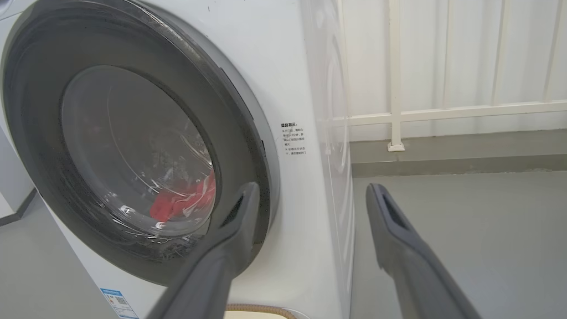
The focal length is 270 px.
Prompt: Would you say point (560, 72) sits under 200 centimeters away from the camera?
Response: Yes.

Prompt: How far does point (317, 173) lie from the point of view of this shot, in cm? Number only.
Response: 38.7

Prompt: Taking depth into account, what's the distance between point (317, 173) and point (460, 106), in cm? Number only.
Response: 113.4

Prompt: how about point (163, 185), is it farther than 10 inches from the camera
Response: Yes.

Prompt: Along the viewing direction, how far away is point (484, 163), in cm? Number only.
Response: 105.8

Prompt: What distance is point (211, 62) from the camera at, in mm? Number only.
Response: 321

